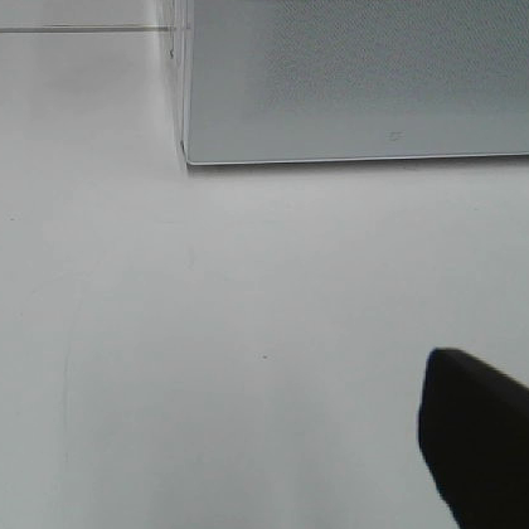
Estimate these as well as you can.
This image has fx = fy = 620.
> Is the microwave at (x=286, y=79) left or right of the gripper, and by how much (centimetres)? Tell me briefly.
Approximately 8.8 centimeters right.
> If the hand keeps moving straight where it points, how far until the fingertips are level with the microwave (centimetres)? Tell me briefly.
40.6 centimeters forward.
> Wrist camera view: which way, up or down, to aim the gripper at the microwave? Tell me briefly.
Shift up.
